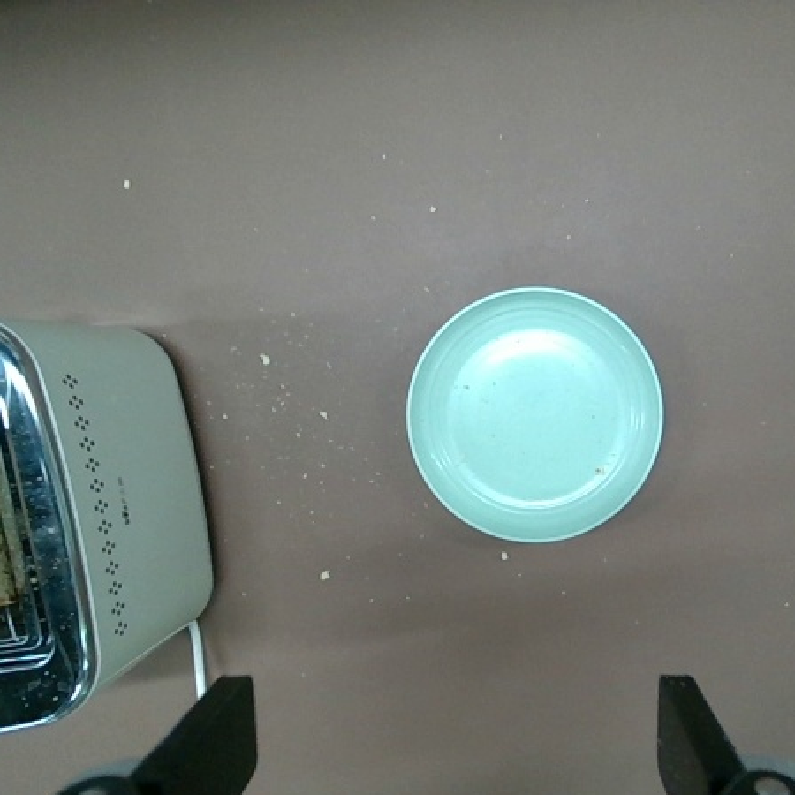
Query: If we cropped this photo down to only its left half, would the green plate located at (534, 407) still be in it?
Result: no
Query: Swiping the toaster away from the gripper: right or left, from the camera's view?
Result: left
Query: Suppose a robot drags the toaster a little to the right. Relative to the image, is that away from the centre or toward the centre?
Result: toward the centre
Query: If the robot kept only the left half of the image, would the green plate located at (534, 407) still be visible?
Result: no
